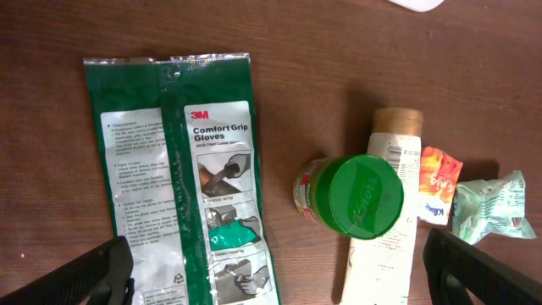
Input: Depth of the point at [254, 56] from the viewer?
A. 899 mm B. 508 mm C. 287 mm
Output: C
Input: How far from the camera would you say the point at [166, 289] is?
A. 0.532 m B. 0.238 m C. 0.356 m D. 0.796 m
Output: B
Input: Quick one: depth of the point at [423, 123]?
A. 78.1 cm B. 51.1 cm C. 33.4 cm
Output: C
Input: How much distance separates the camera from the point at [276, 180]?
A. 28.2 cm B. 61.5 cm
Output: A
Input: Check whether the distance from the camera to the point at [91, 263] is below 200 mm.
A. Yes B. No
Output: A
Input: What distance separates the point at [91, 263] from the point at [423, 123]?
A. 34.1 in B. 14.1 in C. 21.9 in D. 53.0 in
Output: B
